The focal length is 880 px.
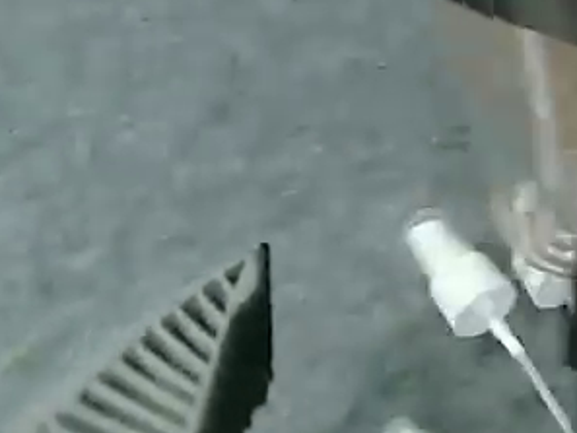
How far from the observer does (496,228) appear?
276 millimetres

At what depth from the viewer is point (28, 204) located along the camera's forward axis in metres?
0.31

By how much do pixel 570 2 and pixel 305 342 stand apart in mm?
168

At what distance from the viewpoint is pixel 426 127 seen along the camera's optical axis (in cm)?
30.1

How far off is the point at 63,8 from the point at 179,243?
5.66 inches

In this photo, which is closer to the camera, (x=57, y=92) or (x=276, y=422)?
(x=276, y=422)

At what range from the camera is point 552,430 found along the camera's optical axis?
9.45 inches

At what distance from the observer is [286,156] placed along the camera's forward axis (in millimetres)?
302

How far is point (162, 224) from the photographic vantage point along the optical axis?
0.960 ft

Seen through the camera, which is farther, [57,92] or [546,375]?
[57,92]

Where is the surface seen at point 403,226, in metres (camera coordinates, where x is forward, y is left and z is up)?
(0.280, -0.037, -0.003)

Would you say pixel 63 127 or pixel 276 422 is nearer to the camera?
pixel 276 422

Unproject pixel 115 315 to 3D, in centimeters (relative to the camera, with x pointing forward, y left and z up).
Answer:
(27.6, 5.2, -2.9)

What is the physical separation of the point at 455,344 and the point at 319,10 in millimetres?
156

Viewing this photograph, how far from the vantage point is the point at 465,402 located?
0.810 ft

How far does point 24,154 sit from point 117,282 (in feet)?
0.24

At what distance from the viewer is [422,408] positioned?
0.25 meters

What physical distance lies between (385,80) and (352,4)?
4.9 centimetres

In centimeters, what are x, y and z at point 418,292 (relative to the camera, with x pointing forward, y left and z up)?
(26.7, -3.9, -2.3)

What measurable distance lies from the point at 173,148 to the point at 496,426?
145mm

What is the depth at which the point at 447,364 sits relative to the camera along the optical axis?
9.98 inches
